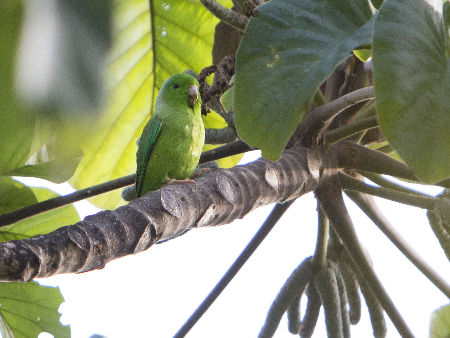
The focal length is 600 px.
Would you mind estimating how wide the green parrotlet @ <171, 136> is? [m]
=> That'd be about 0.051 m.
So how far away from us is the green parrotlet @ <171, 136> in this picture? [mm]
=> Somewhere near 497 mm.
